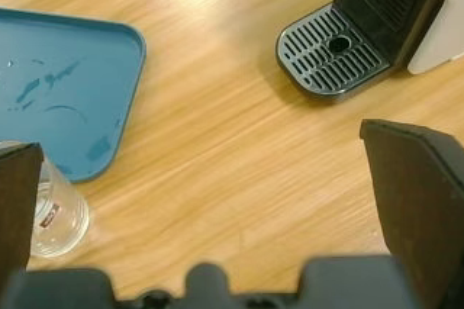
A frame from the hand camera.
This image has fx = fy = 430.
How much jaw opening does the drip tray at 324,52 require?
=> roughly 86 mm
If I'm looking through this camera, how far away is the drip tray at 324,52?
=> Maybe 378 mm.
